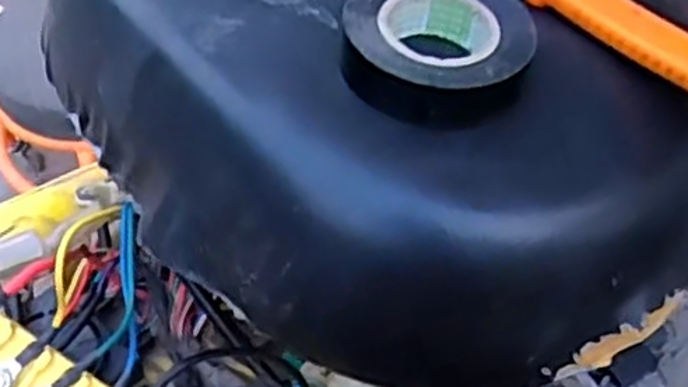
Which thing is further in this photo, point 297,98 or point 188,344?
point 188,344

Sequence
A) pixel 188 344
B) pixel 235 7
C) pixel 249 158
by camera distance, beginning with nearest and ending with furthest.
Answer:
pixel 249 158 → pixel 235 7 → pixel 188 344

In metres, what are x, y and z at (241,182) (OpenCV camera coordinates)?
(-0.032, -0.003, 0.280)

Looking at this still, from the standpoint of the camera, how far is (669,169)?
1.003 ft

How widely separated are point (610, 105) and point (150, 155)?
15.6 cm

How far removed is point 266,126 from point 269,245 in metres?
0.038

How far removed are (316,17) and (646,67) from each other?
11.2 cm

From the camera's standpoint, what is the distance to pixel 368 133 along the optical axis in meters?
0.281

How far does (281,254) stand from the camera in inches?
10.86

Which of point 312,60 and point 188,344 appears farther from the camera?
point 188,344

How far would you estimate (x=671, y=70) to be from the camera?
0.295 metres

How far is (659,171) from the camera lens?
0.994 feet

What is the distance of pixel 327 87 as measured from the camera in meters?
0.289

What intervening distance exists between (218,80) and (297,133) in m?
0.033

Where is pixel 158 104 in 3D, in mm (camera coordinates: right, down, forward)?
(-62, -30, 299)

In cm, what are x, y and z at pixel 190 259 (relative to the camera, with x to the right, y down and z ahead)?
(-5.2, 2.3, 30.2)

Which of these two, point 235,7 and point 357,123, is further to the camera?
point 235,7

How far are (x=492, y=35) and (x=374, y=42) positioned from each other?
3.9cm

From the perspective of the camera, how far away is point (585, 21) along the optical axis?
310mm

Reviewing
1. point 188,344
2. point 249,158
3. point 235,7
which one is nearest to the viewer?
point 249,158

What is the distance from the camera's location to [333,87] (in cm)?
28.9

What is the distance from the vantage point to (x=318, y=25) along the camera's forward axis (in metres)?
0.309

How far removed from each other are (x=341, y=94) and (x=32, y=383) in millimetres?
149
